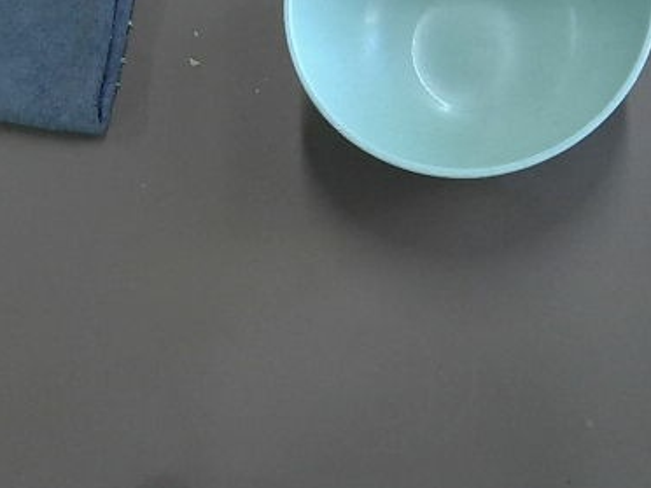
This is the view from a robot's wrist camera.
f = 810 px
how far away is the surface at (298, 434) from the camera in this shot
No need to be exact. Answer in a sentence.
The camera is 34 centimetres from the surface at (298, 434).
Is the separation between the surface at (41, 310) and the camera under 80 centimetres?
yes
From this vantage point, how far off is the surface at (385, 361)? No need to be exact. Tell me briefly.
Close to 33 centimetres.
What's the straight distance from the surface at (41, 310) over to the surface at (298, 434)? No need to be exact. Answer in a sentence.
That's roughly 13 centimetres.
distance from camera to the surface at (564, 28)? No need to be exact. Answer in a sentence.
That's 31 centimetres.
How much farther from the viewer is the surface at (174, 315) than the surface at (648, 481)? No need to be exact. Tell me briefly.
Roughly 6 centimetres farther from the camera.
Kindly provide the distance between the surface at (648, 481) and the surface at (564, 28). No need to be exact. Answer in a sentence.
That's roughly 18 centimetres.
